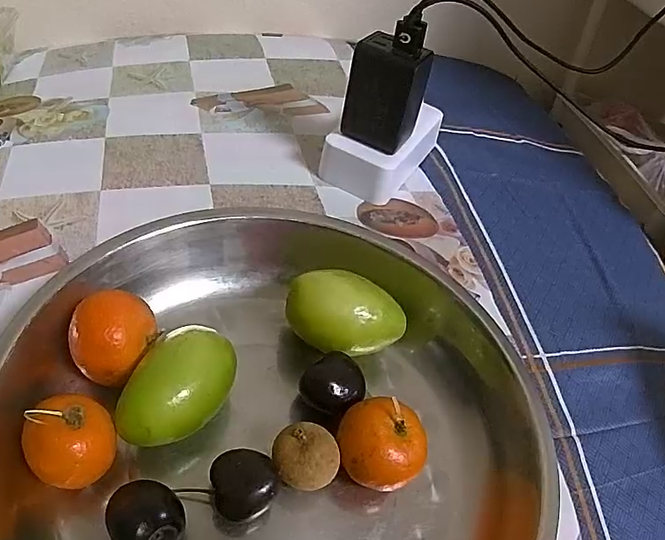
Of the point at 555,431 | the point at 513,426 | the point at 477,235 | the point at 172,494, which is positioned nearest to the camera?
the point at 172,494

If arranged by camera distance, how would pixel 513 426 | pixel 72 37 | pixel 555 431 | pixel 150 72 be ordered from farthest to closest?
pixel 72 37 > pixel 150 72 > pixel 555 431 > pixel 513 426

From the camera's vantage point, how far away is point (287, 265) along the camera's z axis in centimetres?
26.7

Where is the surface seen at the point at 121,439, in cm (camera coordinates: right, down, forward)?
(-8.5, 6.7, 19.6)

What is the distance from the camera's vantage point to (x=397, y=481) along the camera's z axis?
19.1 cm

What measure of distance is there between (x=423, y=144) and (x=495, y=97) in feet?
0.674

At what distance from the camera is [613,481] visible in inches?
9.39

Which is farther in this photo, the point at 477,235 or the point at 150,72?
the point at 150,72

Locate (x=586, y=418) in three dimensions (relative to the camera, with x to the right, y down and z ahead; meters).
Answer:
(0.142, 0.069, 0.261)

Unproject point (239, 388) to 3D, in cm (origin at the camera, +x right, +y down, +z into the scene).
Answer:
(-4.0, 5.1, 22.7)

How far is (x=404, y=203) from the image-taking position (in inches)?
13.71

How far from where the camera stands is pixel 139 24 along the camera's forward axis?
0.466 meters

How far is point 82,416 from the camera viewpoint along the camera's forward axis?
17.0 centimetres

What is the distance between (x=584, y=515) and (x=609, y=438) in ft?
0.175

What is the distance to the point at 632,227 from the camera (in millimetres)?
417

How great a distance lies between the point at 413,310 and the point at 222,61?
11.83 inches

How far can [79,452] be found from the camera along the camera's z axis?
0.537ft

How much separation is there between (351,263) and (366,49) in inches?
5.02

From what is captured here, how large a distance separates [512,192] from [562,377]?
16.3cm

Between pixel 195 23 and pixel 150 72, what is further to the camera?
pixel 195 23

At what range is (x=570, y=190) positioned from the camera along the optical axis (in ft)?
1.391

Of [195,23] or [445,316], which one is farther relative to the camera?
[195,23]

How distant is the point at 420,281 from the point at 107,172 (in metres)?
0.200
